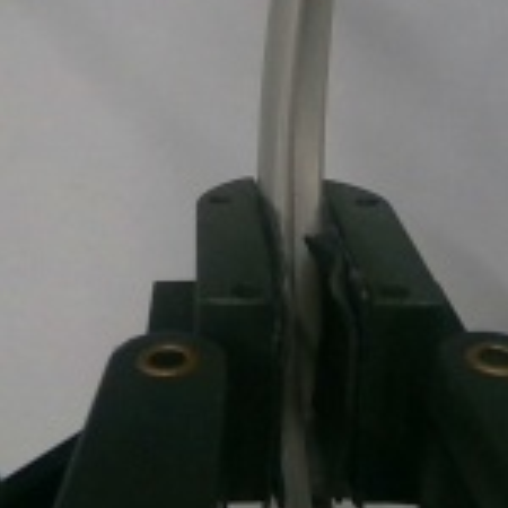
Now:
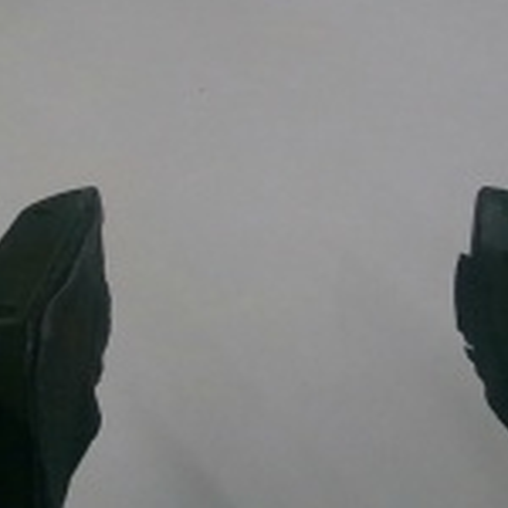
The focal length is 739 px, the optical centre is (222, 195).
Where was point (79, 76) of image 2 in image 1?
[119, 57]
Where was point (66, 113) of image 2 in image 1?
[104, 115]
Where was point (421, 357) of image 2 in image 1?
out of view
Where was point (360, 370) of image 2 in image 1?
hidden
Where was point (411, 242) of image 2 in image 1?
out of view
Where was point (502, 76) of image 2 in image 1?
out of view
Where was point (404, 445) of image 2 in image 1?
out of view
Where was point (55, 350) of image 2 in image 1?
on the gripper
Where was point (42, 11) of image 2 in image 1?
out of view
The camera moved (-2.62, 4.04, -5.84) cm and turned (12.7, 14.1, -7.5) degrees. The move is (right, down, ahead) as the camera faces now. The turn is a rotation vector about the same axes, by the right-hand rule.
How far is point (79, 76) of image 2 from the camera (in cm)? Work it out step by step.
Same point in image 1: (119, 57)
Lens distortion: small
Corrected for the turn = (119, 57) rotated by (-12.7, -14.1, 7.5) degrees = (-64, 194)
Shift in x = -64 − 79 = -143 px
Pixels from centre = -64 − 222 = -286 px
Depth = (focal length × move right − pixels from centre × move ahead) / shift = (739 × (-2.62) − (-286) × (-5.84)) / (-143) = (-1936.18 − 1670.24) / (-143) = -3606.42 / (-143) = 25.2 cm
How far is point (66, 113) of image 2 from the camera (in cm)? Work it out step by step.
Same point in image 1: (104, 115)
Lens distortion: small
Corrected for the turn = (104, 115) rotated by (-12.7, -14.1, 7.5) degrees = (-93, 252)
Shift in x = -93 − 66 = -159 px
Pixels from centre = -93 − 222 = -315 px
Depth = (focal length × move right − pixels from centre × move ahead) / shift = (739 × (-2.62) − (-315) × (-5.84)) / (-159) = (-1936.18 − 1839.6) / (-159) = -3775.78 / (-159) = 23.7 cm
